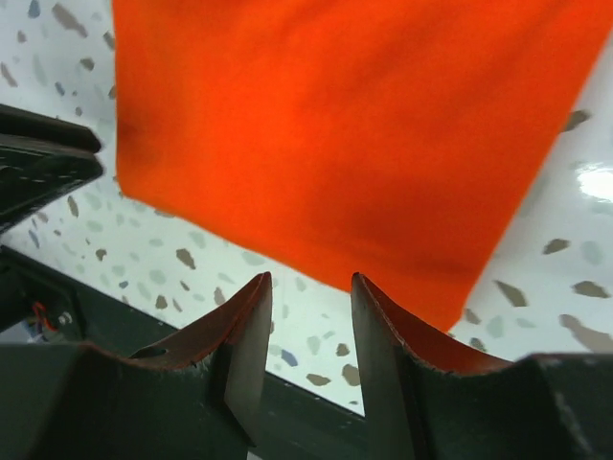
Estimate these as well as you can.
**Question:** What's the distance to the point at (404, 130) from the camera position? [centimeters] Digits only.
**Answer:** 15.4

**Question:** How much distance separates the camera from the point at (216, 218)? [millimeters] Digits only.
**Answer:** 219

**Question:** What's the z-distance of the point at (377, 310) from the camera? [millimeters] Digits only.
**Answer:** 101

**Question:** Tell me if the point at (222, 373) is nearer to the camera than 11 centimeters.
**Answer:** Yes

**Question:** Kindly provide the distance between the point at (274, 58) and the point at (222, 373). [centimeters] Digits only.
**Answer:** 14.2

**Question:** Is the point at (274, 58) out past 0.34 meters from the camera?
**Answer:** No

